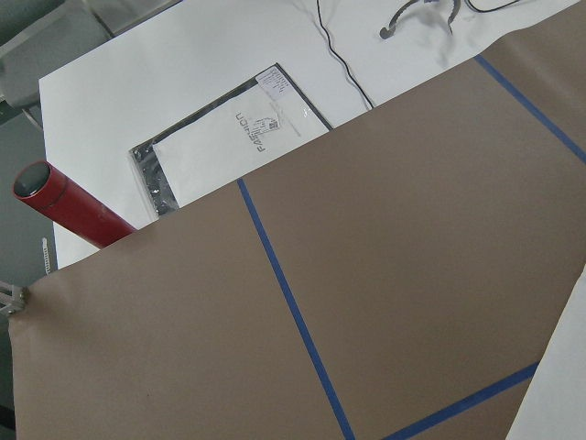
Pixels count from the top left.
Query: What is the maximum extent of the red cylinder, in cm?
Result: 16.1 centimeters
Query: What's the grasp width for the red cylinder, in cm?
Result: 5.8 centimeters
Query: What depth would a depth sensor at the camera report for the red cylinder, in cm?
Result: 56.5 centimeters
